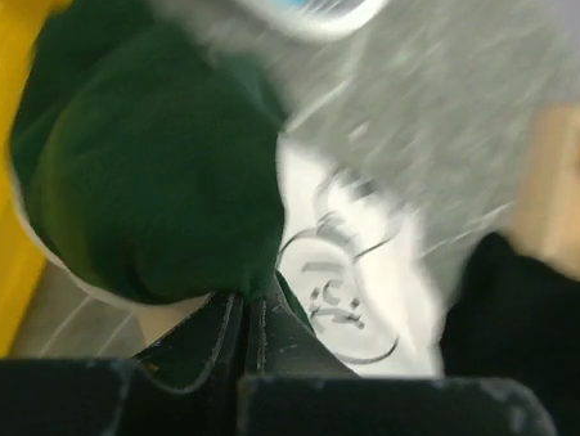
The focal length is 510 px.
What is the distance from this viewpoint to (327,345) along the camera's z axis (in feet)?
1.17

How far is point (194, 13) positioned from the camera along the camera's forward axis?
329 millimetres

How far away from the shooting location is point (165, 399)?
40mm

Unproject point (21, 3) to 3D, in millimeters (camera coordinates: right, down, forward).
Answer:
(-132, -106, 241)

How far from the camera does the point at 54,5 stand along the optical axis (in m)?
0.23

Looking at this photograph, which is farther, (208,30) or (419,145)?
(419,145)

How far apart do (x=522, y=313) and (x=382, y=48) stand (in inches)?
11.61

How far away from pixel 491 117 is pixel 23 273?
0.51 metres

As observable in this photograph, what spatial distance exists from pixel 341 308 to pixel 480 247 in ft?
0.85

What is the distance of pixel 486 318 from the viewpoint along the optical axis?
0.50 m

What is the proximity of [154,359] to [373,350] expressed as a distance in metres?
0.32

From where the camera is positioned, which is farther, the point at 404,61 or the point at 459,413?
the point at 404,61

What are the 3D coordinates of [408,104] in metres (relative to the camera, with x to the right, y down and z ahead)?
(0.111, -0.106, 0.475)

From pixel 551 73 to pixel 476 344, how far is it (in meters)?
0.37

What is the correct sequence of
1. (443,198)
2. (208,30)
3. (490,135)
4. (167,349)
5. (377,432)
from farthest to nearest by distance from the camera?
(490,135), (443,198), (208,30), (167,349), (377,432)

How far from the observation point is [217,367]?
0.07 metres

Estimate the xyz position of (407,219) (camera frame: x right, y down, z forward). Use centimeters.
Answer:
(9.3, 0.1, 40.6)

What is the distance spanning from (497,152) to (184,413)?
0.60m

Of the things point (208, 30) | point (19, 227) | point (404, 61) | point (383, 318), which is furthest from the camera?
point (404, 61)

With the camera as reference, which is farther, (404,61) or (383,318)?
(404,61)

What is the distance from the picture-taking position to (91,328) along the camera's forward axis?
304mm

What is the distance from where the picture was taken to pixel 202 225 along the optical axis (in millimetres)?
141

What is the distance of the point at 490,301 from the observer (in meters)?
0.49
